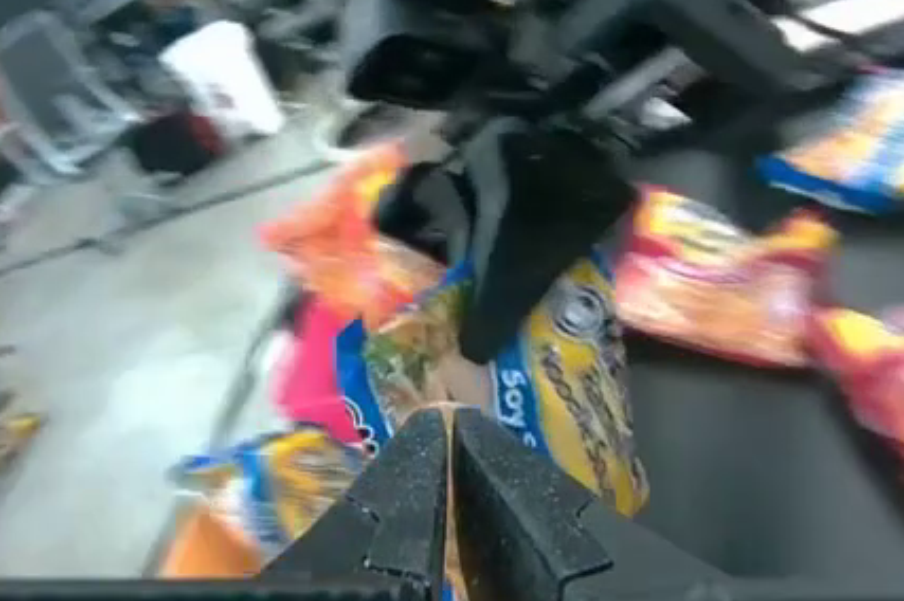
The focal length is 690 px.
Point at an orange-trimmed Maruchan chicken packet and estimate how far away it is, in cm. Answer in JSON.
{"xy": [714, 282], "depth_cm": 40.7}
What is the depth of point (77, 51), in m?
3.406
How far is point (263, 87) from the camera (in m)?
3.694
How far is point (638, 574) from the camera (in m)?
0.058
